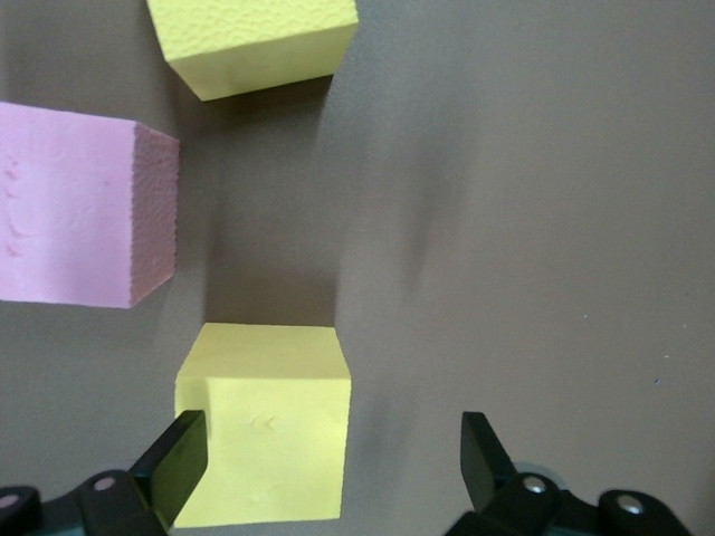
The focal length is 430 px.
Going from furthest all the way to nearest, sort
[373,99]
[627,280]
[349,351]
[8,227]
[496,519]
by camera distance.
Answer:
[627,280]
[349,351]
[373,99]
[8,227]
[496,519]

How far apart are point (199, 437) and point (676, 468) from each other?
296 mm

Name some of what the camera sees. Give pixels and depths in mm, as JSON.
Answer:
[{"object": "yellow block", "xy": [263, 430], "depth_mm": 157}, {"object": "pale pink block", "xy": [84, 207], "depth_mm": 134}]

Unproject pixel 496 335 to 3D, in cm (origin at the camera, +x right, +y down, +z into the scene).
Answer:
(7.3, 3.4, 23.4)

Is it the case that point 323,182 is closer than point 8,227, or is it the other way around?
point 8,227

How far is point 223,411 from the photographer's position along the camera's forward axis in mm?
153

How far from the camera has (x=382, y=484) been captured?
0.785 feet

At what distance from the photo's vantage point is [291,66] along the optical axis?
0.541 feet

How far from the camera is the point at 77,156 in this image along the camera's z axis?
0.13 meters

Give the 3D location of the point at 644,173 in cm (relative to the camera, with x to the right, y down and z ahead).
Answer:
(15.2, -5.3, 23.1)

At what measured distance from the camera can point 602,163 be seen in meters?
0.23

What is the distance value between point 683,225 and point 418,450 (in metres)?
0.20

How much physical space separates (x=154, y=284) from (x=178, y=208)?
4.2 centimetres

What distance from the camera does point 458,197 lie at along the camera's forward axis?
215mm

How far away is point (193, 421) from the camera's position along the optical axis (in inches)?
5.52

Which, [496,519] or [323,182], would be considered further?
[323,182]

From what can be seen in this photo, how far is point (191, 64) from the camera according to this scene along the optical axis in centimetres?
13.6

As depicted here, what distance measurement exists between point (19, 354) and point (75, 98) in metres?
0.12
